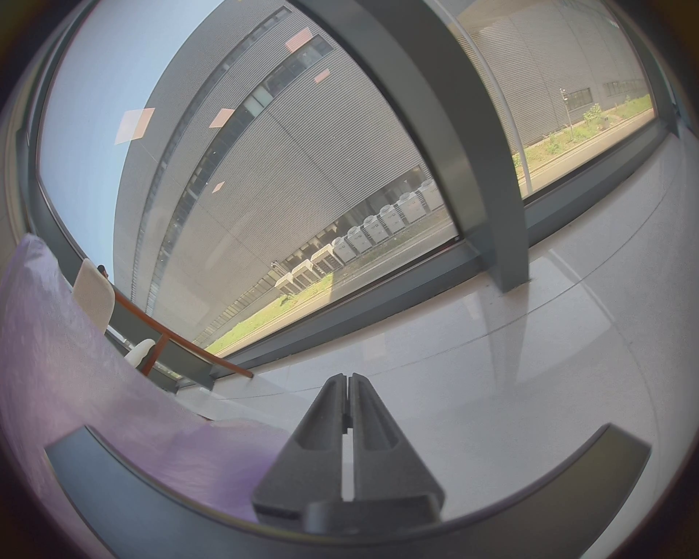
Guess how far the spot at pixel (459, 345) is from the lens. (Unit: metres) Leave out the unit. -> 0.310
Depth comparison between the spot at pixel (287, 403) and the spot at pixel (507, 230): which is farther? -> spot at pixel (287, 403)
camera to the spot at pixel (335, 348) distance pls
(Unit: metres) Leave out the unit. -> 0.510
How far from the camera would you say the spot at pixel (482, 158) is? (Unit: metres) Leave out the unit. -> 0.161
How far away does the spot at pixel (362, 180) sit from the point where this was shot? (Unit: metres) Leave out the unit. -> 0.360
From the camera, how far is the spot at pixel (469, 139)? (Unit: metres) Leave out the unit. -> 0.151
Measure the straight-line distance from the spot at pixel (335, 348) to the spot at pixel (507, 230). (Unit: metres) Leave out the unit. -> 0.472
